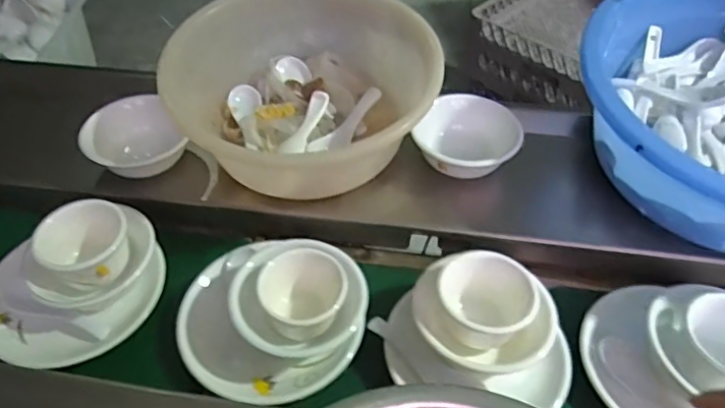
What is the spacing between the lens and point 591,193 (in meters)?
0.650

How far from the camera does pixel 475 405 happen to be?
0.351 metres

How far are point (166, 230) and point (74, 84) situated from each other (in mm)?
294

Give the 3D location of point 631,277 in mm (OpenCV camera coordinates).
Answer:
(264, 72, 581)

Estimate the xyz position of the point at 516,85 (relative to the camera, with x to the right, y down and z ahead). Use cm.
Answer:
(41.5, -31.8, 158.1)

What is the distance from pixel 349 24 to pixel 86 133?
30.3cm

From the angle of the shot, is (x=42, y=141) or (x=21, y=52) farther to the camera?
(x=21, y=52)

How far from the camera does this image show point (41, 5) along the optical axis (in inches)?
75.08

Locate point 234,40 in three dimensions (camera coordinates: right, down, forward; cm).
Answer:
(-14.1, -18.1, 63.6)

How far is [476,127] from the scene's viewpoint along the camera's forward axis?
614 mm

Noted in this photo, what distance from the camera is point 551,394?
46.8 centimetres

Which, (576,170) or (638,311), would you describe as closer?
(638,311)

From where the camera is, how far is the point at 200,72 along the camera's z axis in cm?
59.4

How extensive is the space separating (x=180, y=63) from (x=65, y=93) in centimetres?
32.5

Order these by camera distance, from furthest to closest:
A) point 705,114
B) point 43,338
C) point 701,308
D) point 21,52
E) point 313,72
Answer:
point 21,52 > point 313,72 > point 705,114 > point 43,338 > point 701,308

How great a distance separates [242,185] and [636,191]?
0.379 m

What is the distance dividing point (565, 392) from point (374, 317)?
0.164 meters

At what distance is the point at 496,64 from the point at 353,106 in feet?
3.465

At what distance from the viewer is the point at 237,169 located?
1.896ft

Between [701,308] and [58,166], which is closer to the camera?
[701,308]

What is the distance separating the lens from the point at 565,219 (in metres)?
0.647

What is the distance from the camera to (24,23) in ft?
5.684

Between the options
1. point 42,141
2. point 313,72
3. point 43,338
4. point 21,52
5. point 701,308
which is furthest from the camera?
point 21,52
